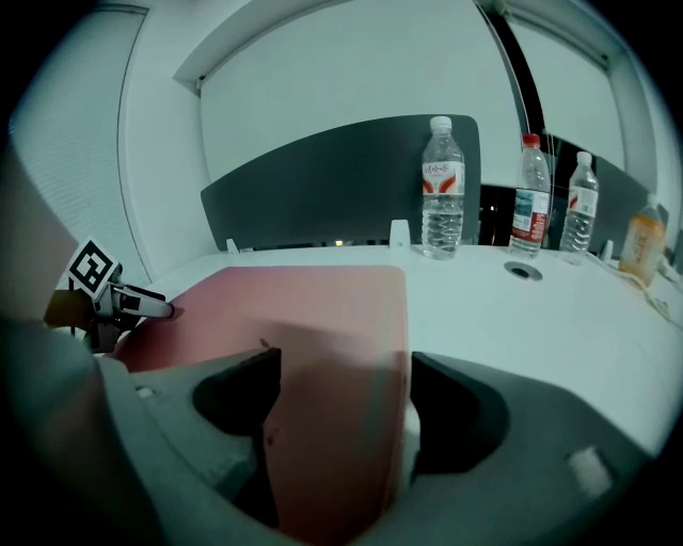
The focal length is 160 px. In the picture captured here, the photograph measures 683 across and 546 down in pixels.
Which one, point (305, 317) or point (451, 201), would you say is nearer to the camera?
point (305, 317)

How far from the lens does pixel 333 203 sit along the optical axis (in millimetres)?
328

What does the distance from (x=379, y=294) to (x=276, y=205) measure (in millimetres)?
339

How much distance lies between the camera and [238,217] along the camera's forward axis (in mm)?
428

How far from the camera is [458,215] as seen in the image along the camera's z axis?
0.210 m

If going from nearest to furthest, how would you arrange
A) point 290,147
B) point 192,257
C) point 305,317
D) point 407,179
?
point 305,317 → point 407,179 → point 290,147 → point 192,257

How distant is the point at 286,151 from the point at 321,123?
23.4cm

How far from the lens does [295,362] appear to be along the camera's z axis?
113mm

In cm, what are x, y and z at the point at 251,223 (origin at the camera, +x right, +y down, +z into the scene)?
(-26.5, -14.5, 42.5)

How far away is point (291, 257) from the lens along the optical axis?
0.370 meters

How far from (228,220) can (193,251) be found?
1.347 feet

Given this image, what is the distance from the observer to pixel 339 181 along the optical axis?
30.1 centimetres

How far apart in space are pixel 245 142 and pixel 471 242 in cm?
82.3

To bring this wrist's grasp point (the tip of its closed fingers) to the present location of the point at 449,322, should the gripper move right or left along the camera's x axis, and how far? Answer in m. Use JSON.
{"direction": "right", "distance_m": 0.112}

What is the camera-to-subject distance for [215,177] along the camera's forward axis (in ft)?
1.944

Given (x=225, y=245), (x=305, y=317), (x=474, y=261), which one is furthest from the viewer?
(x=225, y=245)

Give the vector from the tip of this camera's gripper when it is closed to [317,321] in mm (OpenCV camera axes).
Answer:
(-18, -2, 56)

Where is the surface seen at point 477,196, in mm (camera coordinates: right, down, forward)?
(255, -143, 233)

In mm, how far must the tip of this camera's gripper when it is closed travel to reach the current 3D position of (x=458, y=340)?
109

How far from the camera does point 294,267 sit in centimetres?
30.7

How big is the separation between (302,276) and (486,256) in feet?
1.095

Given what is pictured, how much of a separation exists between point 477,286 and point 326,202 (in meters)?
0.315

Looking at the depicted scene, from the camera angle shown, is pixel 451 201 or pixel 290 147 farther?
pixel 290 147

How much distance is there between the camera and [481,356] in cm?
9.6

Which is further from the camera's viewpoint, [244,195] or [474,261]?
[244,195]

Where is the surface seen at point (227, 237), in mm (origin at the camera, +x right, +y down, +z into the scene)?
(-397, -124, 487)
